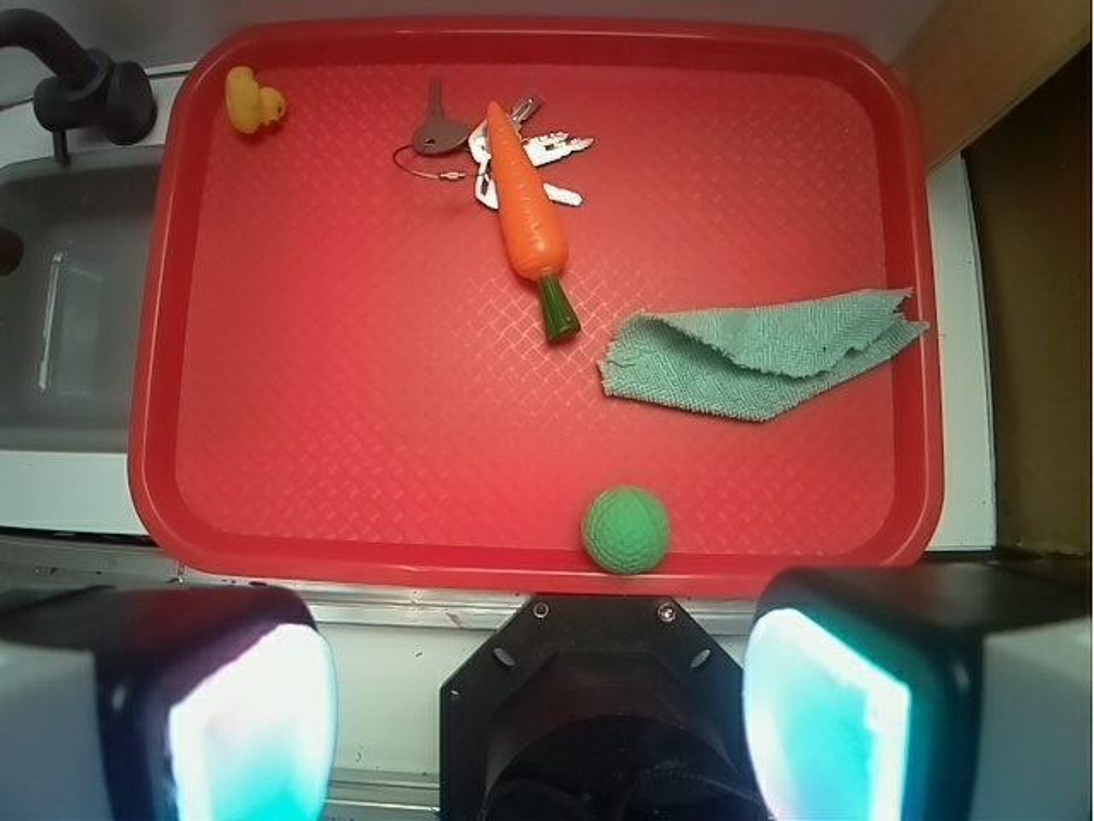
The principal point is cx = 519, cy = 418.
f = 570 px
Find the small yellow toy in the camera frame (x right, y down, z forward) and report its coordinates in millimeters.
(-145, -172, 294)
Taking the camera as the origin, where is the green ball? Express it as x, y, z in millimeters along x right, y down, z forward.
(48, 50, 255)
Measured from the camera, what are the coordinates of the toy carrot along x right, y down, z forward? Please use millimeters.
(3, -101, 280)
